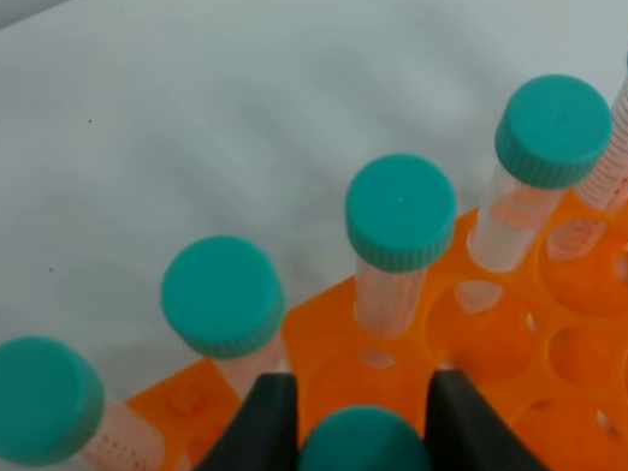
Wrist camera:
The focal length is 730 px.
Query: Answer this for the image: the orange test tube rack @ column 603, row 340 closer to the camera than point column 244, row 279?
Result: No.
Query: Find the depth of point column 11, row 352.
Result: 13.3 cm.
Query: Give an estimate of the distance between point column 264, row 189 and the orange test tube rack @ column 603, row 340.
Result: 13.9 cm.
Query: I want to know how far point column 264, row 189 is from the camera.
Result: 28.5 cm.
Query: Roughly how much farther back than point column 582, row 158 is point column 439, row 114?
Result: 15.0 cm.
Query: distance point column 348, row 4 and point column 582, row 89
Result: 19.1 cm.
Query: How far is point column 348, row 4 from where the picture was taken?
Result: 32.9 cm.
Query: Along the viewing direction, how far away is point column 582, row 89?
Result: 15.7 cm.
